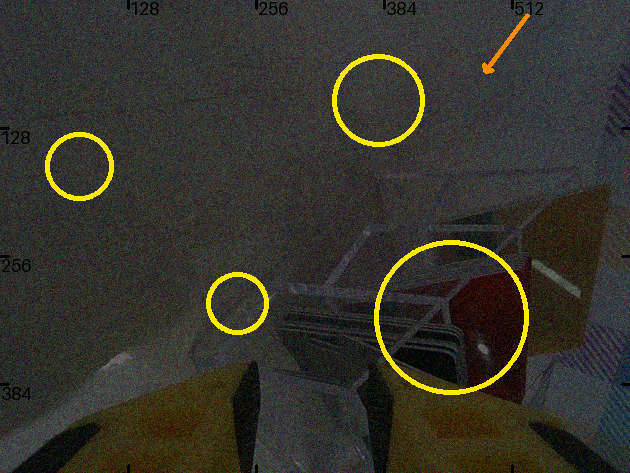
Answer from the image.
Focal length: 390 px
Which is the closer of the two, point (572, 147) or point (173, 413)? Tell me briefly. Point (173, 413) is closest.
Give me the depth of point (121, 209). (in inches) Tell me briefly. Its depth is about 3 inches.
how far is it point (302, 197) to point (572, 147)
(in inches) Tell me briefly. Best guess: 14 inches.
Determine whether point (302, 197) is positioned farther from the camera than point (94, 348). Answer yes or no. Yes
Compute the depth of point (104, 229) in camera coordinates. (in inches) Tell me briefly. Looks like 3 inches.
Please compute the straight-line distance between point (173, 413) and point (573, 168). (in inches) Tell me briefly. roughly 17 inches
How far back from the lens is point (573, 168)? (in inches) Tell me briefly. Point (573, 168) sits about 15 inches away.
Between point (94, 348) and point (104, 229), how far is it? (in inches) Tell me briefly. approx 1 inch
